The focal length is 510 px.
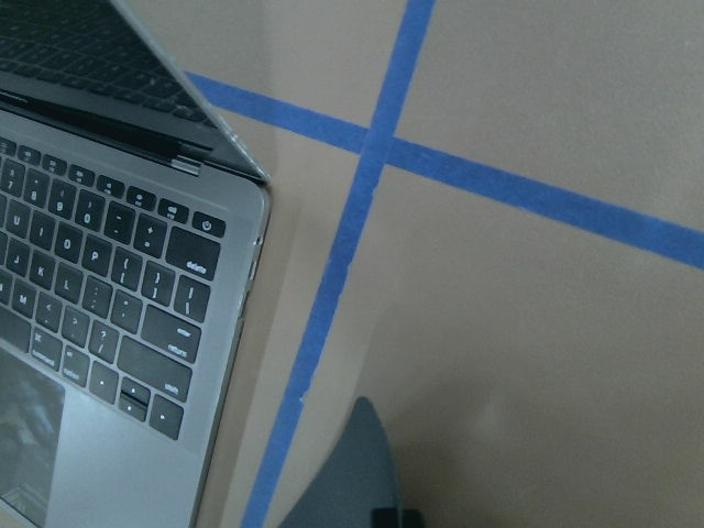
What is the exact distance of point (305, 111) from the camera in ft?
0.640

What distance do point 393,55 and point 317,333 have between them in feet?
0.352

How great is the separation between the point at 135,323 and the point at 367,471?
0.395 feet

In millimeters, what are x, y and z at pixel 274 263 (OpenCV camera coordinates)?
(-31, 0, 206)

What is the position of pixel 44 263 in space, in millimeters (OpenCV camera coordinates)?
(-150, 1, 247)

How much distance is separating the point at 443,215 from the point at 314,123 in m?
0.062

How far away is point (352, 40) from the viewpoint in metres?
0.185

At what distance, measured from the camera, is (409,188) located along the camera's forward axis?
181mm

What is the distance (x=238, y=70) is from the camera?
8.10 inches

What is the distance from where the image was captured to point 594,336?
0.526 feet

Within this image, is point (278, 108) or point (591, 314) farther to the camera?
point (278, 108)

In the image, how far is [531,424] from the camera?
170 mm

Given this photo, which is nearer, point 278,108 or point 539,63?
point 539,63

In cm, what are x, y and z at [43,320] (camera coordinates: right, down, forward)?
(-15.3, 2.9, 25.0)

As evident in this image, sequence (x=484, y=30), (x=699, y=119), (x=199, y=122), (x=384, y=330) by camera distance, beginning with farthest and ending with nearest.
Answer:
(x=199, y=122) → (x=384, y=330) → (x=484, y=30) → (x=699, y=119)

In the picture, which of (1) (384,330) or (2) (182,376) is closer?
(1) (384,330)

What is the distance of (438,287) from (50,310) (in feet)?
0.628

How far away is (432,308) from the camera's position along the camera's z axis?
0.181 m

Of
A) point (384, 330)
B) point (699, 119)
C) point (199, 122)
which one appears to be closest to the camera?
point (699, 119)

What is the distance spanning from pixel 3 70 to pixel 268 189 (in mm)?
173

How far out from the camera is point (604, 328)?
6.26 inches

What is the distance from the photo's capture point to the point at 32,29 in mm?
252

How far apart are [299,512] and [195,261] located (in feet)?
0.361
